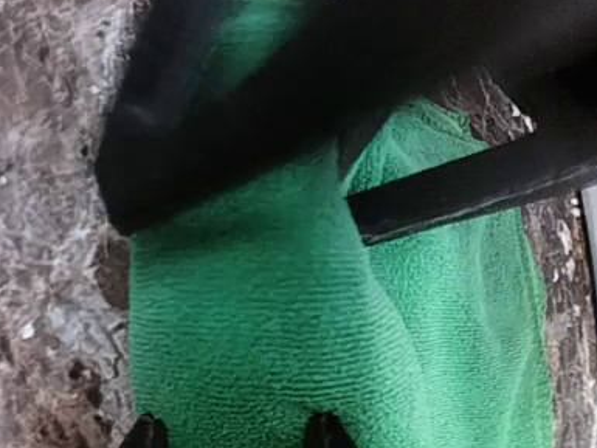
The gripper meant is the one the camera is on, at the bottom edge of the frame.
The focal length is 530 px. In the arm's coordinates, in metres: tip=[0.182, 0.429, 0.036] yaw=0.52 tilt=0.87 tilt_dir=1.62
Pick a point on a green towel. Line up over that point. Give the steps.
Green towel: pixel (270, 321)
Going straight down, the gripper lands at: (235, 436)
Offset right in the picture ≈ 0.000 m
Offset up in the picture ≈ 0.023 m
Picture right, in the arm's axes = (cos(yaw), sin(yaw)) = (cos(0.52), sin(0.52)) = (0.868, 0.497)
Picture up, in the arm's axes = (-sin(yaw), cos(yaw)) = (-0.497, 0.868)
Move = offset right × picture right + offset up × picture up = 0.000 × (0.868, 0.497) + 0.023 × (-0.497, 0.868) = (-0.011, 0.020) m
New position = tip + move = (0.182, 0.429) + (-0.011, 0.020) = (0.171, 0.449) m
Distance to move = √((-0.011)² + 0.020²) = 0.023 m
Already lined up (within 0.02 m)? 0.023 ≥ 0.02, so no
